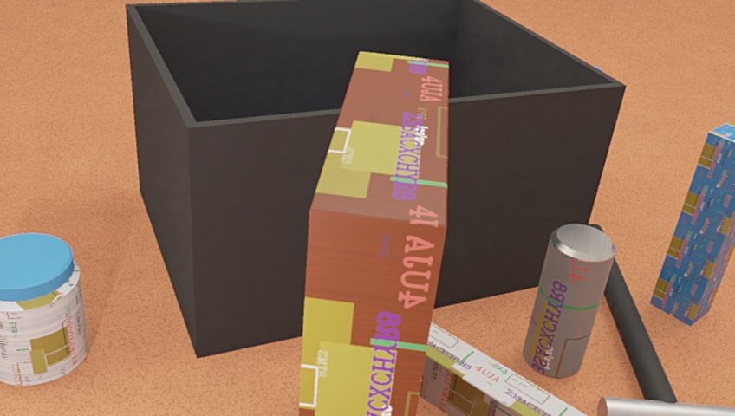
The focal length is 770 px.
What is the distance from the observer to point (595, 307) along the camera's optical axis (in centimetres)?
64.4

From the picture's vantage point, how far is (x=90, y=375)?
637mm

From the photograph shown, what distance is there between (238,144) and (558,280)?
0.281 metres

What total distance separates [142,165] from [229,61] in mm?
149

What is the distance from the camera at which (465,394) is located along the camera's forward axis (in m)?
0.609

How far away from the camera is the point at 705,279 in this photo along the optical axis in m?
0.735

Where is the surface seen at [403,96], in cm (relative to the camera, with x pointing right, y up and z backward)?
(2.1, 6.4, -44.4)

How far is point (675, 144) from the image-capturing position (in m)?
1.139

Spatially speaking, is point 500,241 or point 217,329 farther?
point 500,241

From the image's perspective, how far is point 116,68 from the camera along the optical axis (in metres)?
1.206

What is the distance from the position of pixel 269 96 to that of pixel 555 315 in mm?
427

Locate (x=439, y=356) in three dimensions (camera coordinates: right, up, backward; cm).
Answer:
(5.8, -12.1, -62.4)

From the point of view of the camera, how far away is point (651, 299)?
78.7 cm

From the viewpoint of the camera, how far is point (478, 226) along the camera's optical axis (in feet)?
2.360

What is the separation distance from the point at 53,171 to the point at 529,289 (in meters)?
0.571

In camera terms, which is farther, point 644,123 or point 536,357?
point 644,123

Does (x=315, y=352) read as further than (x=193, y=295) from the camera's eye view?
No
